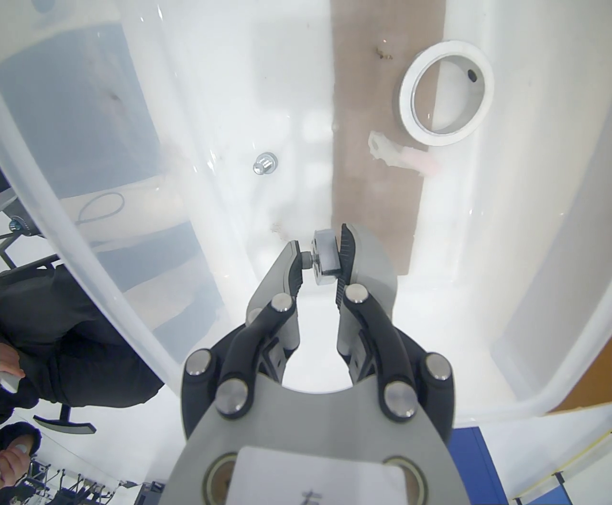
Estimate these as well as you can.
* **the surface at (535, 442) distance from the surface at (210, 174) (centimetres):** 313.2
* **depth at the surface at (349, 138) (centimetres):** 13.9
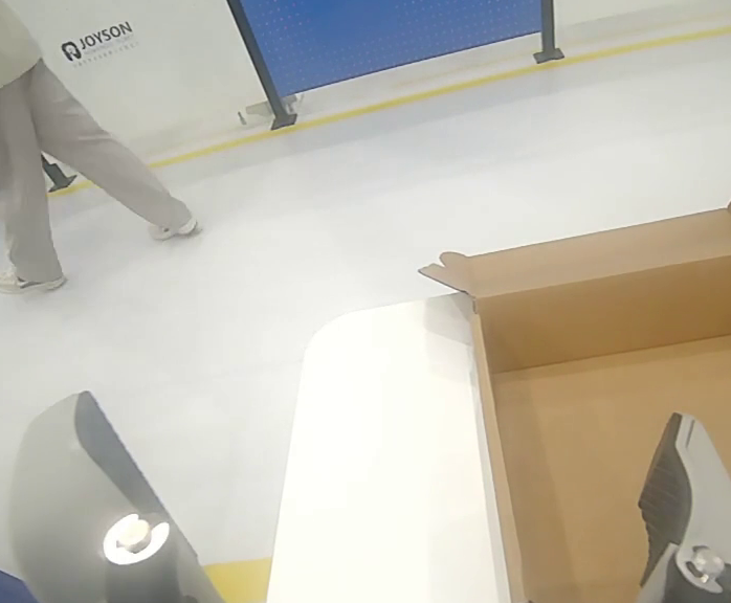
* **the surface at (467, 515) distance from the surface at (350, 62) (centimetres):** 319.8
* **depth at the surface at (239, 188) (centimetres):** 277.1
